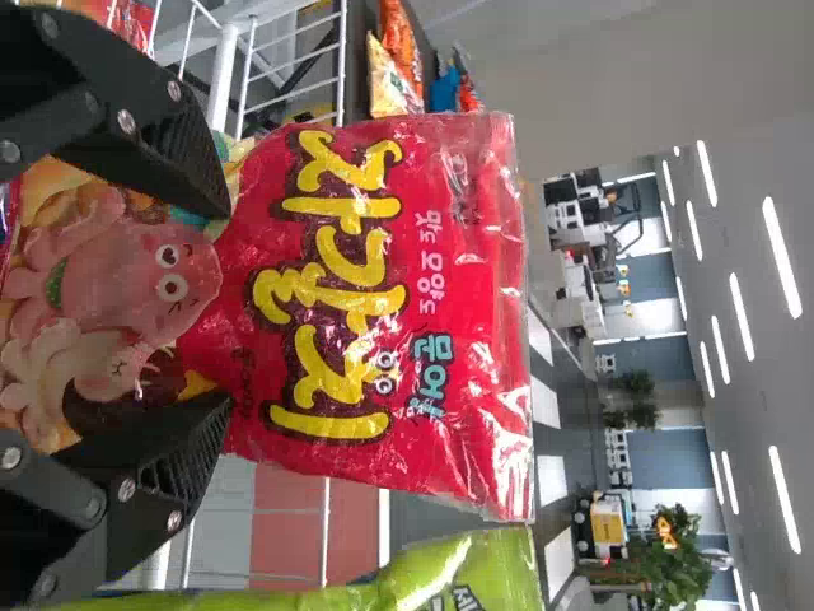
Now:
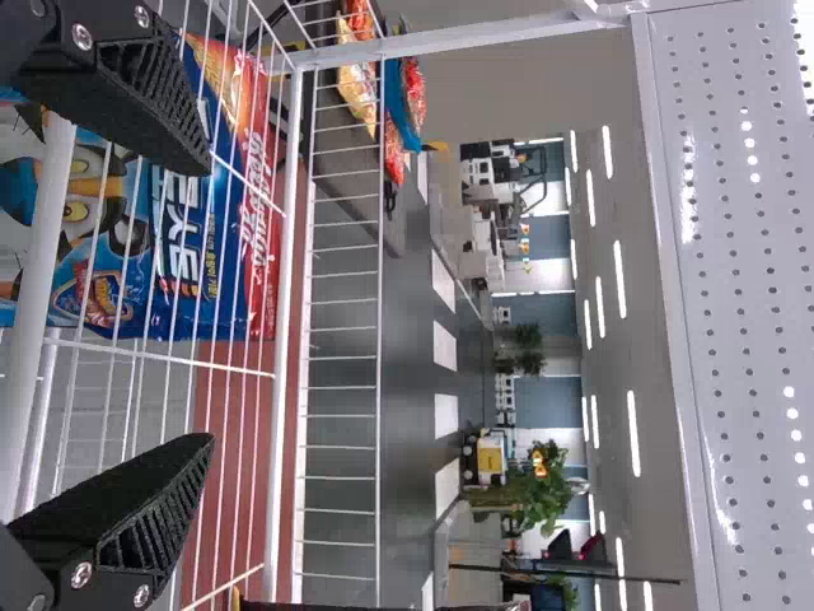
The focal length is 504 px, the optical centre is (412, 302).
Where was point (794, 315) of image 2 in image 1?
out of view
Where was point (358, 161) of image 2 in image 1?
hidden
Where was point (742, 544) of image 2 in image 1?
out of view
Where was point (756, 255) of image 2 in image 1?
out of view
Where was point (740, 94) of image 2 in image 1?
out of view
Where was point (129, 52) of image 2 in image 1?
moved
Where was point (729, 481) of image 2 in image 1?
out of view
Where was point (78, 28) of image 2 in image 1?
on the gripper
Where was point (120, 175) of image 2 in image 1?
out of view
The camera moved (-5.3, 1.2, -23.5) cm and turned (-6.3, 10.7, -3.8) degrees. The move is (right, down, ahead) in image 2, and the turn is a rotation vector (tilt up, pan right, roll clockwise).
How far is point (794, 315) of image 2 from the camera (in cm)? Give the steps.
Same point in image 1: out of view, so can't triangulate
Depth by eye ≈ 37.2 cm
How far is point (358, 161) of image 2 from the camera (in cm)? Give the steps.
Same point in image 1: hidden, so can't triangulate
Depth by eye ≈ 129.2 cm
